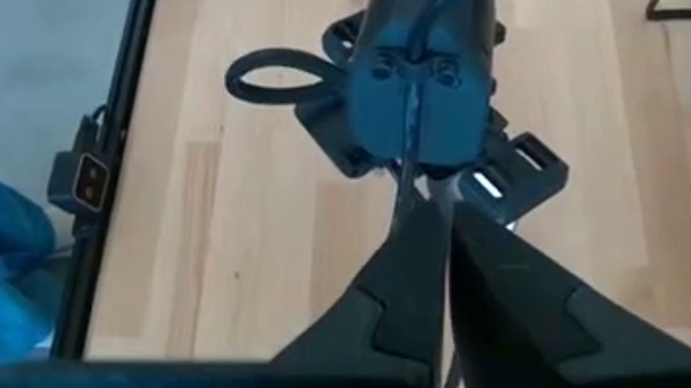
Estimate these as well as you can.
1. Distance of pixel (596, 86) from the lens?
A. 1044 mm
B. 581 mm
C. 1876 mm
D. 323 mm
B
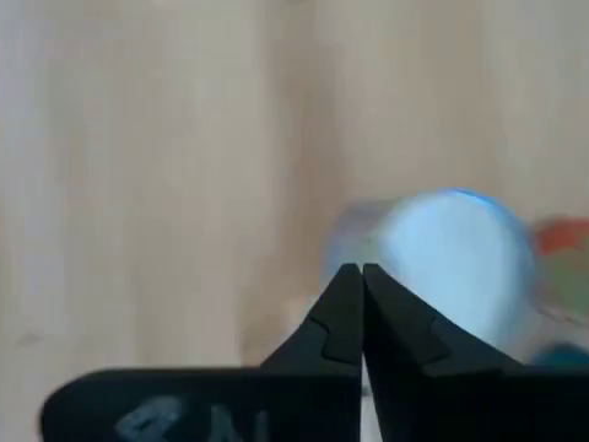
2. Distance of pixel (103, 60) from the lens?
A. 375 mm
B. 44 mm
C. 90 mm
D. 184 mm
A
